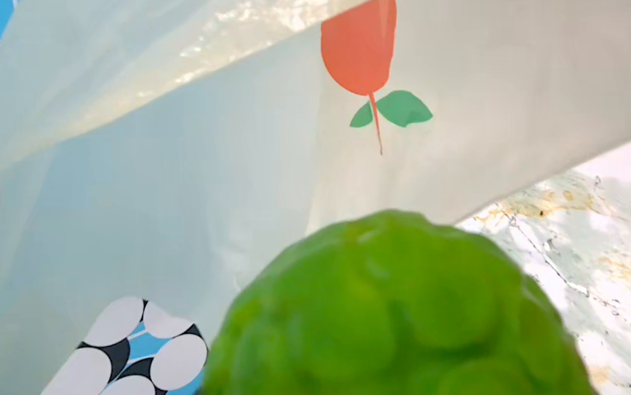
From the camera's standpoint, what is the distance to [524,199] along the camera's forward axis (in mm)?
240

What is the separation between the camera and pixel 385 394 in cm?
6.5

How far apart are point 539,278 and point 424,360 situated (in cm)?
20.7

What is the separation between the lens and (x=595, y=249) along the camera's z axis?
214 millimetres

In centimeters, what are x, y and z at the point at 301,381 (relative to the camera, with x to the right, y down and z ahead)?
(-0.1, 2.2, 6.9)

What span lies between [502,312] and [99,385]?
0.759m

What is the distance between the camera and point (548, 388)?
0.067 metres

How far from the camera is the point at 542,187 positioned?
0.229 m

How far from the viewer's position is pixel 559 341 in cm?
7.2

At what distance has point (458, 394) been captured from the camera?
64 millimetres

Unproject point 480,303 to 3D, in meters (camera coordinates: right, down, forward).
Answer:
(0.024, 0.014, 0.069)

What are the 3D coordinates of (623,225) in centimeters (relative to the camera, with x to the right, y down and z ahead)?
(13.4, 1.2, 20.0)

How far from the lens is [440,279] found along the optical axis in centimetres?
7.0

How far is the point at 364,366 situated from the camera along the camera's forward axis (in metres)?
0.066
